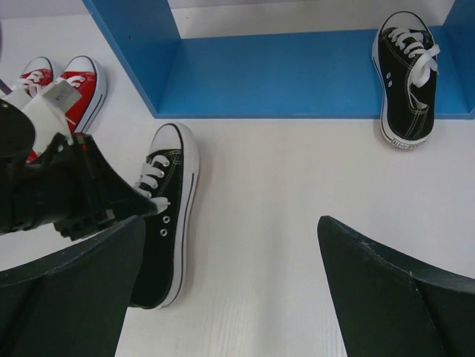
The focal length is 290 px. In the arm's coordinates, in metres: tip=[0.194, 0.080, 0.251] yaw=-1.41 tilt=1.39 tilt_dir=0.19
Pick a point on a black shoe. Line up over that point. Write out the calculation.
Black shoe: pixel (406, 50)
Where the gripper would land: (262, 294)
Error right in the image ~ 0.221 m
Error up in the image ~ 0.301 m
Image right, in the arm's axes = (cos(yaw), sin(yaw)) = (cos(-1.41), sin(-1.41)) = (0.160, -0.987)
Image up, in the arm's axes = (-sin(yaw), cos(yaw)) = (0.987, 0.160)
Move = error right * image right + error up * image up = 0.221 * (0.160, -0.987) + 0.301 * (0.987, 0.160) = (0.332, -0.170) m
New position = tip + move = (0.194, 0.080) + (0.332, -0.170) = (0.526, -0.090) m
Distance to move = sqrt(0.332**2 + (-0.170)**2) = 0.373 m
Lined up to begin with (within 0.02 m)? 0.373 >= 0.02, so no
